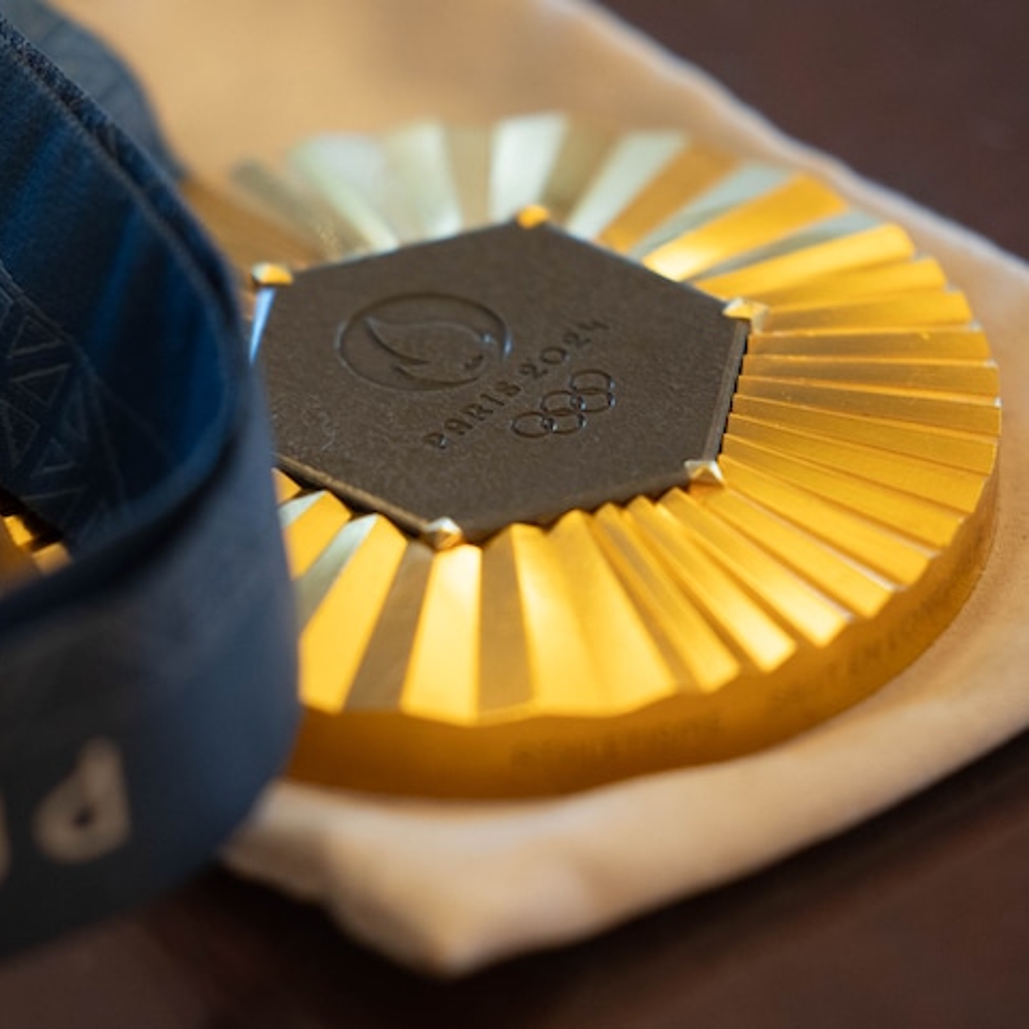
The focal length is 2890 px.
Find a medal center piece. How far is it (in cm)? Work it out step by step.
Pixel: (496, 381)
Edge pixels: (265, 376), (735, 376)
Size in pixels = 735 - 265 = 470 px
Real size: about 4.1 cm
Depth = focal length * real size / size in pixels = 2890 * 4.1 / 470 = 25.2 cm
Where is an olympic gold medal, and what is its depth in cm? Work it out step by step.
Pixel: (598, 447)
Edge pixels: (18, 524), (991, 515)
Size in pixels = sqrt((991 - 18)^2 + (524 - 515)^2) = 973 px
Real size: about 8.3 cm
Depth = focal length * real size / size in pixels = 2890 * 8.3 / 973 = 24.7 cm
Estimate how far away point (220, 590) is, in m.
0.20
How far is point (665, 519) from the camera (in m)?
0.24
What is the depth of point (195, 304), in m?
0.23
